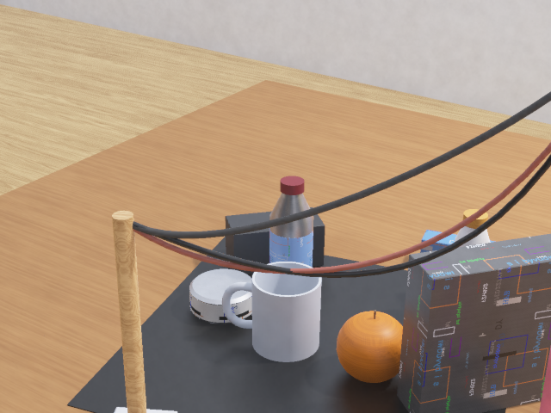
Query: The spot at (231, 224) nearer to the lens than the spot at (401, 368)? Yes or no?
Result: no
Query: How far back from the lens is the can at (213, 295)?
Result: 1.077 meters
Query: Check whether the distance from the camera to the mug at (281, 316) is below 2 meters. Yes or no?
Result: yes
